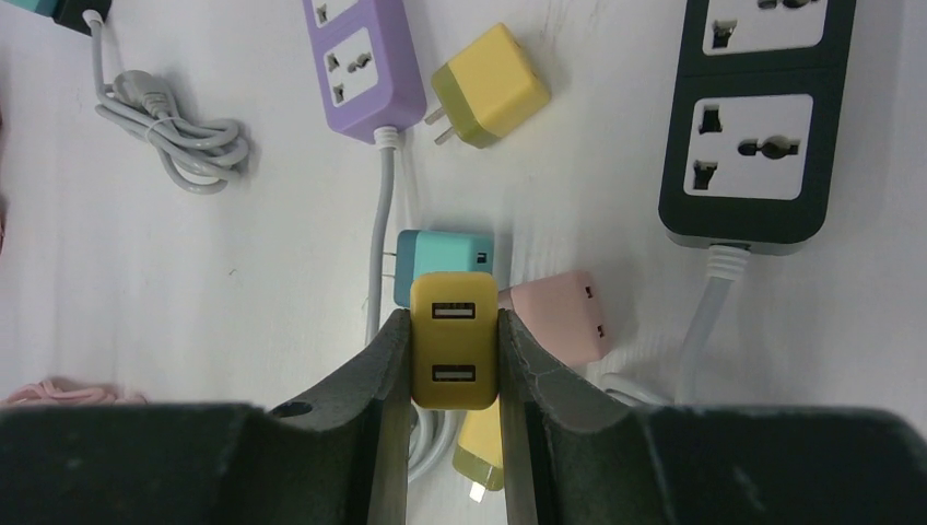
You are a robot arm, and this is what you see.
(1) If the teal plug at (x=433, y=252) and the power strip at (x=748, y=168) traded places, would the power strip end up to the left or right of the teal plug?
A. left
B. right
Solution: A. left
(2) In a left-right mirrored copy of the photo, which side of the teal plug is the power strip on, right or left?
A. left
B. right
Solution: A. left
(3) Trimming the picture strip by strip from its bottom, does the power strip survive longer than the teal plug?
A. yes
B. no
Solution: A. yes
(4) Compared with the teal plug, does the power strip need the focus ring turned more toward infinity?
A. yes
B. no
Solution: B. no
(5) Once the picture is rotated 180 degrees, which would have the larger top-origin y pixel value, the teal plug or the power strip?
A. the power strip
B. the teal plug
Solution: A. the power strip
